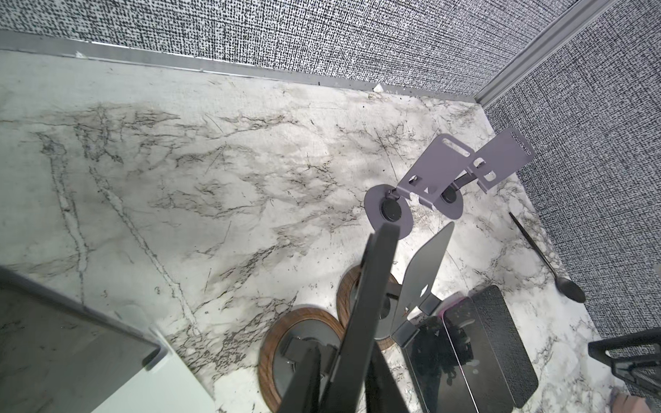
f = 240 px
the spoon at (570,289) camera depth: 45.8 centimetres
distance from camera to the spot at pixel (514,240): 46.0 centimetres
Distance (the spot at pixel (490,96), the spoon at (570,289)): 46.9 centimetres
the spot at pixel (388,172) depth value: 38.6 centimetres
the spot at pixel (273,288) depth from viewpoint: 25.1 centimetres
